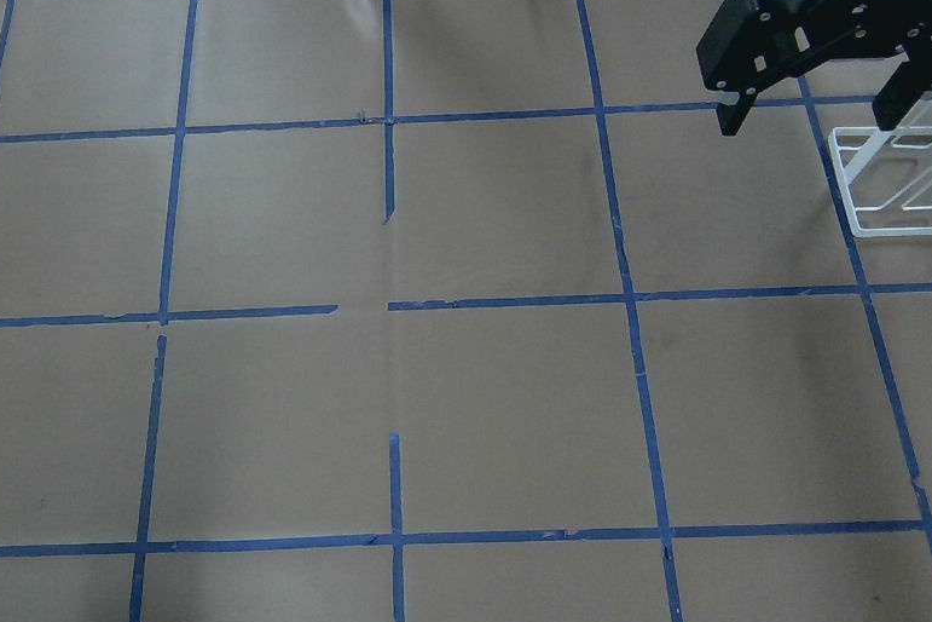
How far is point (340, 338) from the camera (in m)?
0.87
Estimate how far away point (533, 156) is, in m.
0.95
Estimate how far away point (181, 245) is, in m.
0.93
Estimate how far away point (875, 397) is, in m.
0.82
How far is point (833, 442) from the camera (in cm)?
80.0
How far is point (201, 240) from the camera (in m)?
0.93
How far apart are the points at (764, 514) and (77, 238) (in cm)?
75.7
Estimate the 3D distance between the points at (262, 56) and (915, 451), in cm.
82.1
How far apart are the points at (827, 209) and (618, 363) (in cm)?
29.4
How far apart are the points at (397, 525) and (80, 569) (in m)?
0.30
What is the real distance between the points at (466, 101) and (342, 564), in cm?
54.2
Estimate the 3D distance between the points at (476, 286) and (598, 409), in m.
0.18
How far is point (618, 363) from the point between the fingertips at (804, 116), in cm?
38.3
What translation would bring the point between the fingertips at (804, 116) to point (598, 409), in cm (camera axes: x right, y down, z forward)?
-3.3, 20.7, 32.9
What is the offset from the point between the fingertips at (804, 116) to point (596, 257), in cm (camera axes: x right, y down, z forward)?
-1.8, 5.3, 39.7
